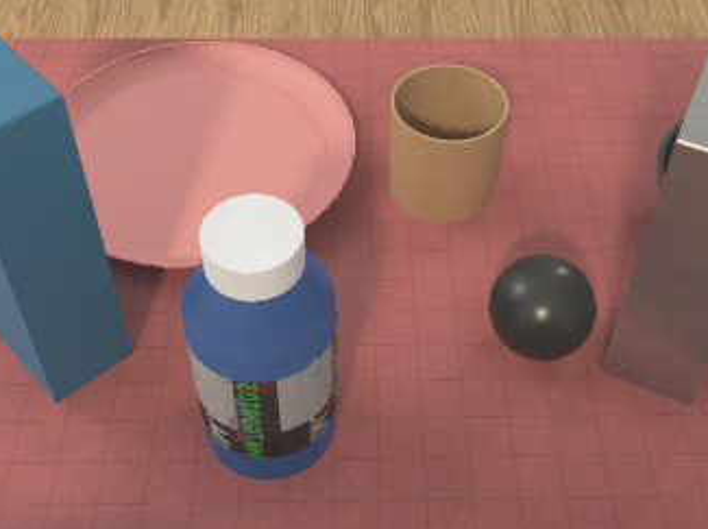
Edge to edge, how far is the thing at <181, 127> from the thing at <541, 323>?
About 80 millimetres.
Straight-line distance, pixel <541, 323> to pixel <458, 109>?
About 121 millimetres.
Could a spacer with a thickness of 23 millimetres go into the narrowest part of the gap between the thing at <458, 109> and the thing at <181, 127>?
No.
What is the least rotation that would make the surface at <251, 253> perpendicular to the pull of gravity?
About 0 degrees.
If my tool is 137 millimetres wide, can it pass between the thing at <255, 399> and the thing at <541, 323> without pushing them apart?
No.
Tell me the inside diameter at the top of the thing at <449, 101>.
About 45 millimetres.
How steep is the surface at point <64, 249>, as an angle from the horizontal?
About 90 degrees.
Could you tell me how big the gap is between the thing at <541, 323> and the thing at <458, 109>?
About 44 millimetres.
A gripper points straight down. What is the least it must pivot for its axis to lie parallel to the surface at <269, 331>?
About 28 degrees.
